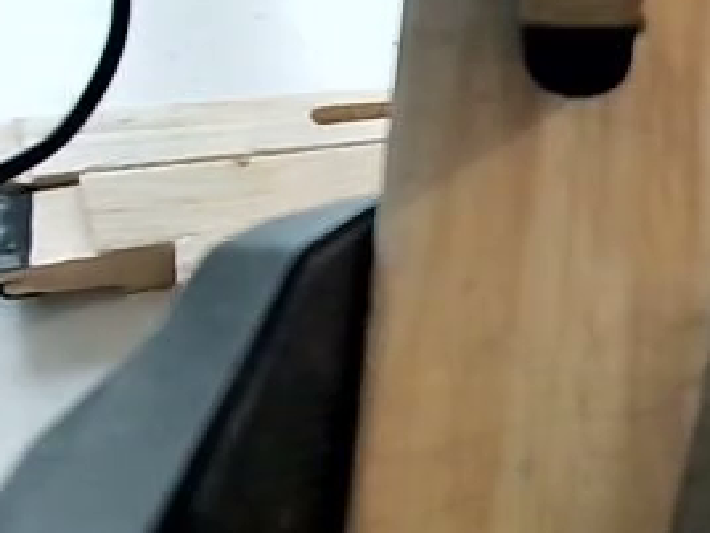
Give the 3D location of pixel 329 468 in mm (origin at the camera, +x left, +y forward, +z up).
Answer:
(2, 81, -19)

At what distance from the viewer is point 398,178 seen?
0.279 ft

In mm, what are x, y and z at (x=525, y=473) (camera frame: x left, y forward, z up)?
(-16, 77, -20)

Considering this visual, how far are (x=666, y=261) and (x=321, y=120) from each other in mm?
228

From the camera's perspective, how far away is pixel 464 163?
0.084m

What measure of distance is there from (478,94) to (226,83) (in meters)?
0.276

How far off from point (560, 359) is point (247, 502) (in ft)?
0.101

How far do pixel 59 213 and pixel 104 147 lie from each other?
1.13 inches

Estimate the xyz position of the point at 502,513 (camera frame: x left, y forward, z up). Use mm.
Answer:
(-14, 77, -23)

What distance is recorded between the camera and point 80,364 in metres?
0.251

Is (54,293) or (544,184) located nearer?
(544,184)

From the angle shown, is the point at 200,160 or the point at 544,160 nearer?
the point at 544,160

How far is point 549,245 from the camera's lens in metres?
0.080

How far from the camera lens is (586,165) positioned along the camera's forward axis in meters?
0.081

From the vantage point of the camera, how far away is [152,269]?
0.851 feet

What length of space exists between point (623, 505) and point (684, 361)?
0.015 m

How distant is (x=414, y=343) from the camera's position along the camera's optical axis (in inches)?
3.19

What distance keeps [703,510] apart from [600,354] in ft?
0.057

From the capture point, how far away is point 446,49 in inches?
3.41

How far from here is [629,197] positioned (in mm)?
80
